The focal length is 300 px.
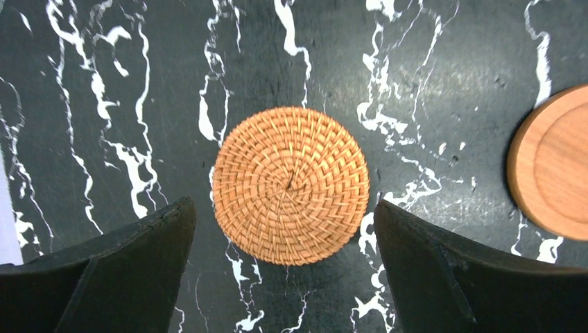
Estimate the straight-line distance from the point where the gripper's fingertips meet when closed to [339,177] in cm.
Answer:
4.6

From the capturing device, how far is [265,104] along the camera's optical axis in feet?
0.603

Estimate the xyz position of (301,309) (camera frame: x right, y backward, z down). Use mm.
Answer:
(8, -200, 94)

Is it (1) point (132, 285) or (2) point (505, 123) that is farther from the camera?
(2) point (505, 123)

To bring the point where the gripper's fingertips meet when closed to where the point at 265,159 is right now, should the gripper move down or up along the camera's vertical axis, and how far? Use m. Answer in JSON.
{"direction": "up", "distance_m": 0.024}

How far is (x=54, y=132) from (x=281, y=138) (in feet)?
0.508

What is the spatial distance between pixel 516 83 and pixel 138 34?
0.227m

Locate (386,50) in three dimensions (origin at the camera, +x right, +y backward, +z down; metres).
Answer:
(0.057, -0.174, -0.069)

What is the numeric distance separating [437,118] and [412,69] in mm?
32

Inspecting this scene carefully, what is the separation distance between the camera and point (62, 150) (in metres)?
0.200

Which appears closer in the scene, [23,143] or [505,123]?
[505,123]

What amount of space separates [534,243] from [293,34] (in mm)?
193

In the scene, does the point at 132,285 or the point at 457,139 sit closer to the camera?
the point at 132,285

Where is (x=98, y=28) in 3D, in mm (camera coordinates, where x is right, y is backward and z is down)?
(-120, -187, -89)

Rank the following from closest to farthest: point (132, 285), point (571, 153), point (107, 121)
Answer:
point (132, 285) → point (571, 153) → point (107, 121)

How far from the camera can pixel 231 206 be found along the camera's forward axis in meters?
0.189

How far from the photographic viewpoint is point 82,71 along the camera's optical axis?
0.192m

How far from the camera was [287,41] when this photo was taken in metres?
0.178

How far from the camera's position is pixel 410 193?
183 mm

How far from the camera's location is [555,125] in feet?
0.539

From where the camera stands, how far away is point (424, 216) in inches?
7.25

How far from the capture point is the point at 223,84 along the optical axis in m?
0.185

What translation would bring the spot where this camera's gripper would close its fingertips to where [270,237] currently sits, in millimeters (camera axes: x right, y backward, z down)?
(-9, -39, 25)

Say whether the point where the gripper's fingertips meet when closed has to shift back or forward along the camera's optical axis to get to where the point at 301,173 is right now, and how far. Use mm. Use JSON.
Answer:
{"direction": "forward", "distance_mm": 32}

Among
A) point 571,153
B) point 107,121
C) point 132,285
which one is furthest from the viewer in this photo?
point 107,121

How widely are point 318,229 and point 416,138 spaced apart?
0.265ft

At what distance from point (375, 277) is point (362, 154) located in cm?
8.0
